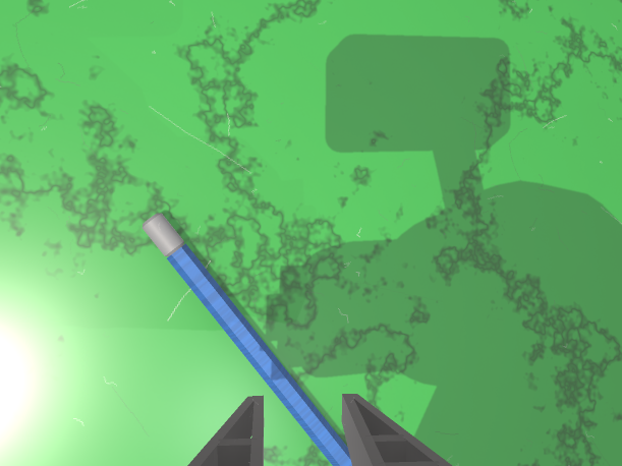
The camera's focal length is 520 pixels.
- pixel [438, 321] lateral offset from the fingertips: Right: 6 centimeters.
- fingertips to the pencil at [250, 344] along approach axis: 4 centimeters.
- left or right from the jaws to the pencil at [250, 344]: Left.
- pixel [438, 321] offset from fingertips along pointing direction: 7 centimeters.
